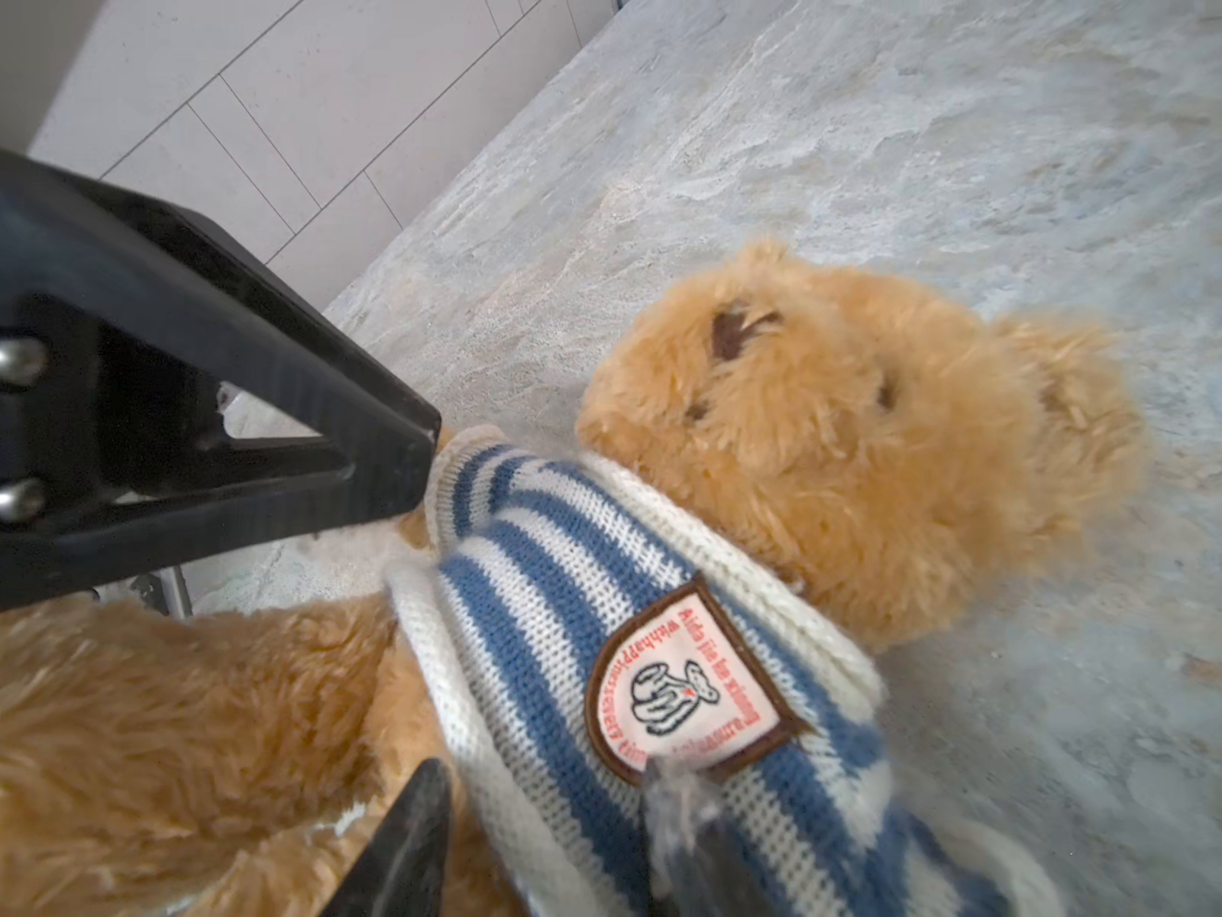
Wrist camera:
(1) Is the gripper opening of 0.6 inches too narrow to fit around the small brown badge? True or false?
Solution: True
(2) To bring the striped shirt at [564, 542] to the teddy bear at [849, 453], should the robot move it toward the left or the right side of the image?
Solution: Right
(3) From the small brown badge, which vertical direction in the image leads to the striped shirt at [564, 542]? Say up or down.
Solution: Up
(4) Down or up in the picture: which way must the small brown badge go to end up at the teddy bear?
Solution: Up
